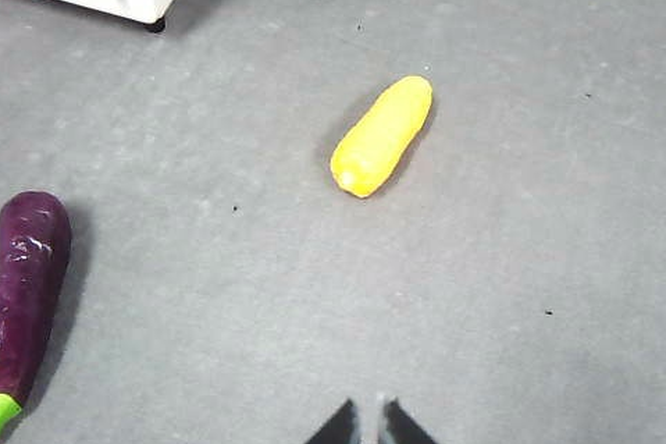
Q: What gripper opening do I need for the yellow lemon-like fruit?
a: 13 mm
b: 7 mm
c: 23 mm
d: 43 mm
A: d
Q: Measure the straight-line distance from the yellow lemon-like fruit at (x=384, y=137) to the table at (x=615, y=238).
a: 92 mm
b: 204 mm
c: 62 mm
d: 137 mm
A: b
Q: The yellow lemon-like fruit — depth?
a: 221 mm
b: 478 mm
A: b
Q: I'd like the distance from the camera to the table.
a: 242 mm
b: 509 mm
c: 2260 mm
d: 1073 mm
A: b
